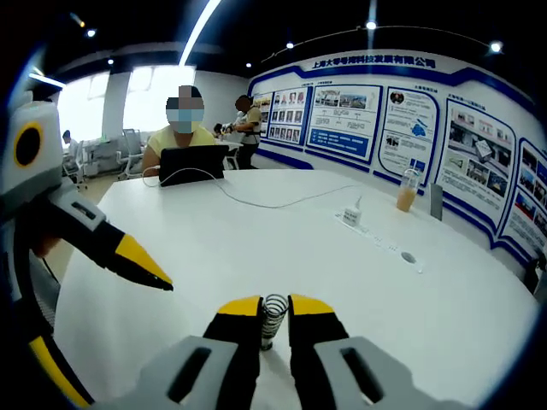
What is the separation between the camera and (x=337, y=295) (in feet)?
0.678

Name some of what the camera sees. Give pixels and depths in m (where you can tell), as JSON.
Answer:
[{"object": "drink cup", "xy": [405, 191], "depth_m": 0.578}, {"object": "laptop", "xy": [192, 164], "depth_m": 0.512}, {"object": "small coil spring", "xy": [274, 313]}]

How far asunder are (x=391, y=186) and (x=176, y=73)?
4.999 m

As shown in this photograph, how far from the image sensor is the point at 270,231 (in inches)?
13.09

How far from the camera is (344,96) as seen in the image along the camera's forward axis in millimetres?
2007

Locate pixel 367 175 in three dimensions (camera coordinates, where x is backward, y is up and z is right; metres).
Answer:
(-2.025, 0.450, 1.148)

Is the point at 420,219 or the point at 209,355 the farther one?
the point at 420,219

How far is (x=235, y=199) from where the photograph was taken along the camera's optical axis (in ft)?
1.477

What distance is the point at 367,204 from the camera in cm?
59.1

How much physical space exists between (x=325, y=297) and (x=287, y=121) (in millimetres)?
3365

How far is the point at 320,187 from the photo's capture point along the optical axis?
0.677m

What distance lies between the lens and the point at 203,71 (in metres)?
3.242

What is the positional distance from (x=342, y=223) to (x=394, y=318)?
27.1 cm

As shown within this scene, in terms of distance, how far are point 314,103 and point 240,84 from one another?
2.772m

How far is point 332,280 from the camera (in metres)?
0.233

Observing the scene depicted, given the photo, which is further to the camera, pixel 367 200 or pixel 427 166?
pixel 427 166

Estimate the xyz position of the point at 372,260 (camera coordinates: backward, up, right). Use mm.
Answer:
(-286, -89, 174)

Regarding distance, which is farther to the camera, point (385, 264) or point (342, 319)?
point (385, 264)
